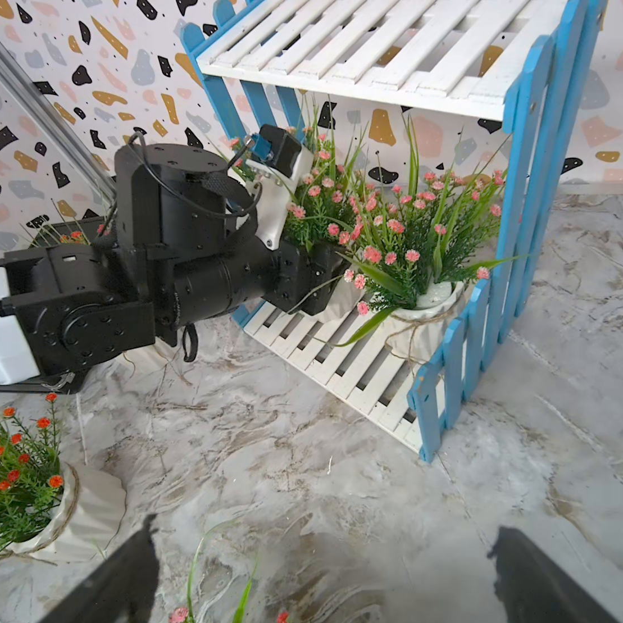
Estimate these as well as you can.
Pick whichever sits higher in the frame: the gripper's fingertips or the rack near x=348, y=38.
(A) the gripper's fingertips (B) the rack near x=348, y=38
B
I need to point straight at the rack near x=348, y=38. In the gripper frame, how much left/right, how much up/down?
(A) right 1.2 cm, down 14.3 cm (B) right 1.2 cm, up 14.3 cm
B
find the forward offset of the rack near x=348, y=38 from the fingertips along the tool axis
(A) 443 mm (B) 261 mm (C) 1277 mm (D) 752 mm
B
